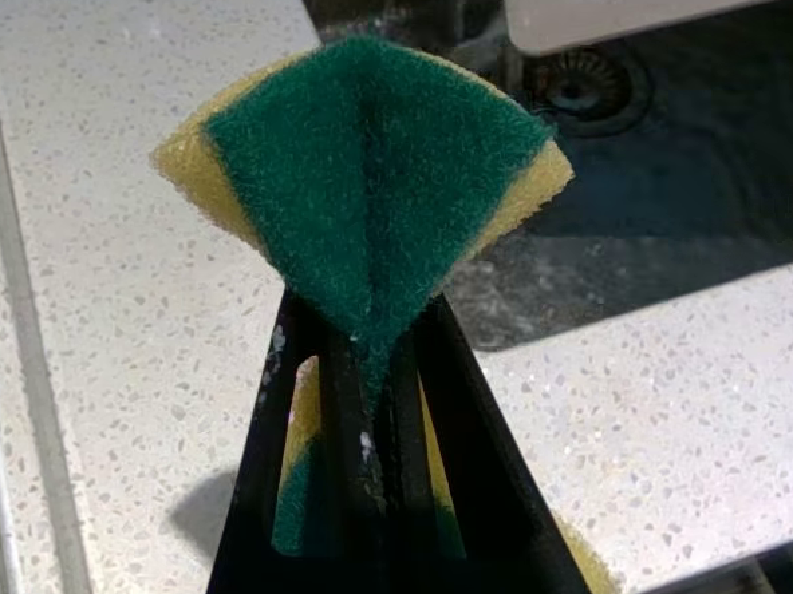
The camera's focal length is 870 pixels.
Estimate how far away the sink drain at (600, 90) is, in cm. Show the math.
True span ≈ 9.8 cm
Opposite edges: (530, 98), (649, 85)
Apparent span = √((649 - 530)² + (98 - 85)²) = 120 px
Distance from the camera = focal length · true span / apparent span = 870 · 9.8 / 120 = 71.0 cm
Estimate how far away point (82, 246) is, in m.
0.367
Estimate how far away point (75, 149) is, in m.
0.392
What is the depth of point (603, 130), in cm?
67.2
